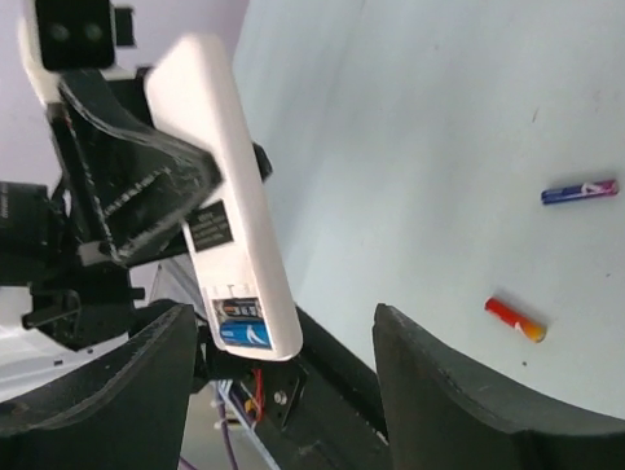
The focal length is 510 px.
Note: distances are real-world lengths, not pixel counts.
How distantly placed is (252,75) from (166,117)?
1.580 ft

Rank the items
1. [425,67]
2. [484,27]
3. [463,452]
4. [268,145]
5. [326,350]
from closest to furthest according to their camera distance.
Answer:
[463,452], [484,27], [425,67], [326,350], [268,145]

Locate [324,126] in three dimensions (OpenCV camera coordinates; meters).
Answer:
(0.011, -0.114, 0.540)

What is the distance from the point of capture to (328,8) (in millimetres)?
560

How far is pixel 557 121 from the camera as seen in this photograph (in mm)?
346

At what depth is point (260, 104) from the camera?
2.115 ft

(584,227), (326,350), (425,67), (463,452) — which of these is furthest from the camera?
(326,350)

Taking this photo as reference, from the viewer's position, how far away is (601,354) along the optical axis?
0.31 meters

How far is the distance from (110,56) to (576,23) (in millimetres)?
298

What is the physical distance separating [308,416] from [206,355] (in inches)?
4.69

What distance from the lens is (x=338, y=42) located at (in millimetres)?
538

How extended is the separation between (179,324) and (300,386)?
40.5cm

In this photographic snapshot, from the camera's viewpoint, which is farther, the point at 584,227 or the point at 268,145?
the point at 268,145

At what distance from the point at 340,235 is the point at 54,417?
437mm

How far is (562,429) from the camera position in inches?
2.41

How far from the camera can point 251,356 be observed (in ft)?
0.69

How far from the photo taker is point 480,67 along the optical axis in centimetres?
39.8

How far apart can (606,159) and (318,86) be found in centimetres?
31.4

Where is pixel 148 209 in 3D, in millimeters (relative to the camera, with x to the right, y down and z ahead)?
(-78, -12, 236)

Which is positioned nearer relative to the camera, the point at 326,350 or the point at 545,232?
the point at 545,232

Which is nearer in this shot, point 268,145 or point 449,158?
point 449,158

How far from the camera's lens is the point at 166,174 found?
8.40 inches

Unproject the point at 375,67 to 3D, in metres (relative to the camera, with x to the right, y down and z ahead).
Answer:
(0.059, -0.157, 0.488)
